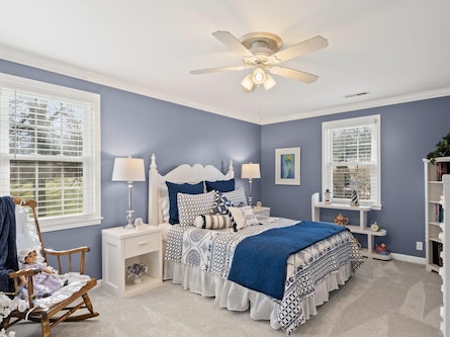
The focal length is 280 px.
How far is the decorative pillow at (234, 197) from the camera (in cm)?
425.8
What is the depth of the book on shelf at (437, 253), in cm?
380.5
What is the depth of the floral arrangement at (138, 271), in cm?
339.5
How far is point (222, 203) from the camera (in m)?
3.85
